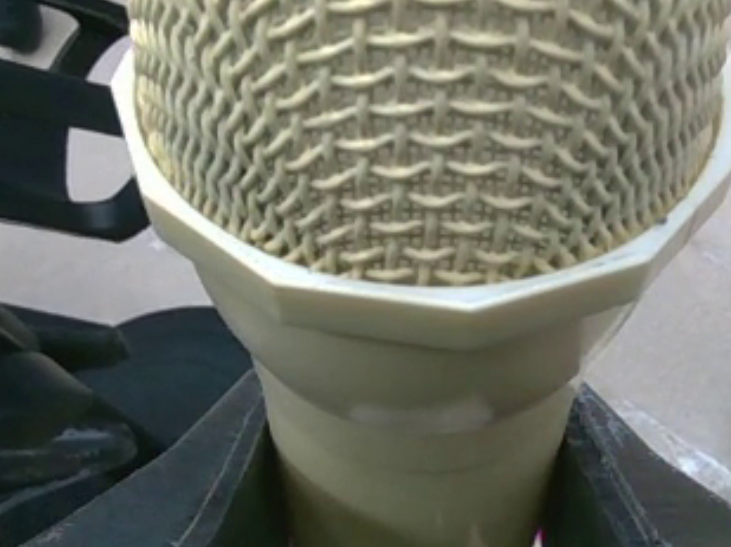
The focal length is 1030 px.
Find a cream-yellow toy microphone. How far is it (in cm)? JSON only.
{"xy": [427, 88], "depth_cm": 6.7}
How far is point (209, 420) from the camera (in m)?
0.120
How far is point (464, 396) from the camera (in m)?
0.085
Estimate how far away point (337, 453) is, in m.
0.098
